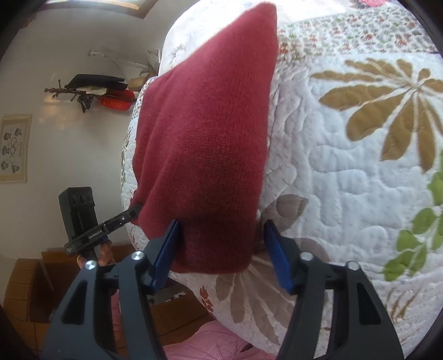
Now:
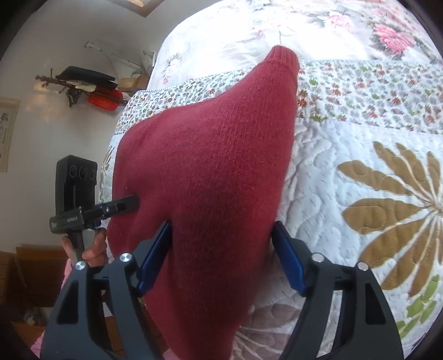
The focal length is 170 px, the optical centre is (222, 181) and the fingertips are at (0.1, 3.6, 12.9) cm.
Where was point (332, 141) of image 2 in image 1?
[307, 66]
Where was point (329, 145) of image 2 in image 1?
[305, 68]
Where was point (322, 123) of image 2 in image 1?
[301, 60]
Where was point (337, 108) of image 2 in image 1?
[314, 49]
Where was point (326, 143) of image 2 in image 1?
[302, 67]
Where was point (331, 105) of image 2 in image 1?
[308, 48]
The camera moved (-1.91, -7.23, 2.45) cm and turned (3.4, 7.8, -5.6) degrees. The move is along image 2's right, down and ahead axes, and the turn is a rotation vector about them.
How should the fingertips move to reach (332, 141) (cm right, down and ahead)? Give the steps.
Match in image 1: (307, 66)
Lens distortion: too large to triangulate
Depth ≈ 13.4 cm
Right of the camera ≈ 10.4 cm
Down from the camera ≈ -3.8 cm
From the fingertips = (right, down, depth) − fingertips = (10.4, -3.8, 13.4) − (0.1, 3.6, 12.9) = (10.3, -7.4, 0.5) cm
Would closing now pinch that exact spot? no
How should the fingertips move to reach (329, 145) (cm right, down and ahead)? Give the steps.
Match in image 1: (305, 68)
Lens distortion: too large to triangulate
Depth ≈ 13.3 cm
Right of the camera ≈ 10.0 cm
Down from the camera ≈ -3.4 cm
From the fingertips = (right, down, depth) − fingertips = (10.0, -3.4, 13.3) − (0.1, 3.6, 12.9) = (9.9, -7.0, 0.4) cm
Would closing now pinch that exact spot? no
